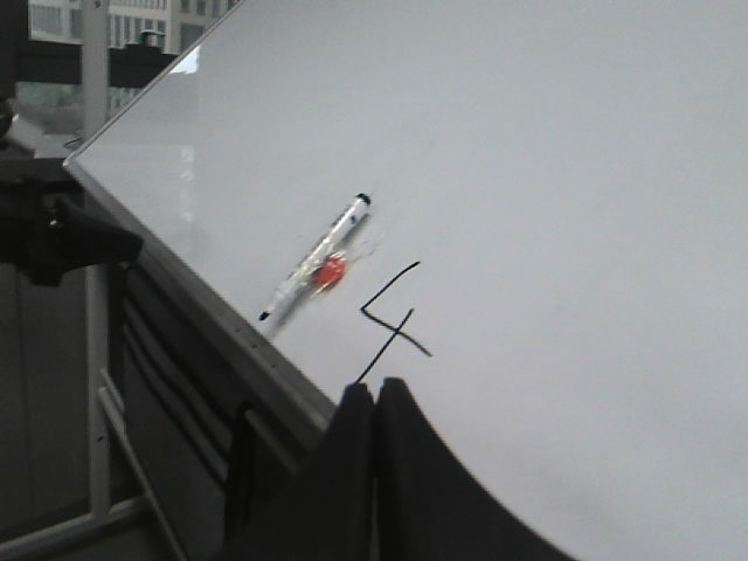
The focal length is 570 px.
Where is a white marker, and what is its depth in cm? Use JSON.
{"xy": [286, 292], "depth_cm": 44.0}
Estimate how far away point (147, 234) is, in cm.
64.4
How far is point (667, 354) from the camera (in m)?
0.297
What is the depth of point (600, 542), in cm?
26.4
